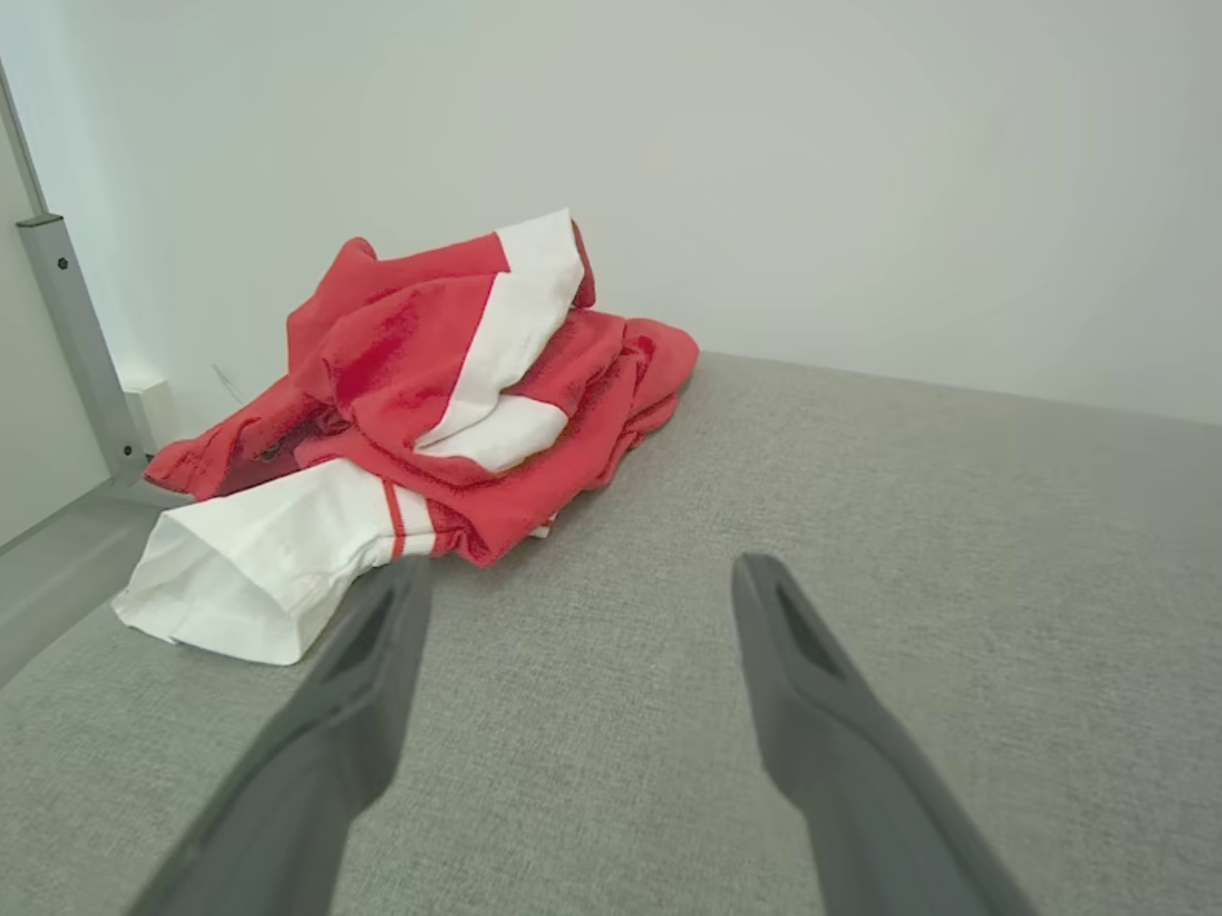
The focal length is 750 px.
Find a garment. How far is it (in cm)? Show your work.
Pixel: (464, 403)
Edges: (196, 644), (585, 255)
Apparent size = sqrt((585 - 196)**2 + (644 - 255)**2) = 550 px
Physical size ~ 22.3 cm
Depth = focal length * physical size / apparent size = 750 * 22.3 / 550 = 30.4 cm
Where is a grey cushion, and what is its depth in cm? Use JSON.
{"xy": [1198, 631], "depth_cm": 26.0}
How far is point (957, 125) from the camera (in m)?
0.544
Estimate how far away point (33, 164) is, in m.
0.745
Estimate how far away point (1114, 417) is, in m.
0.415
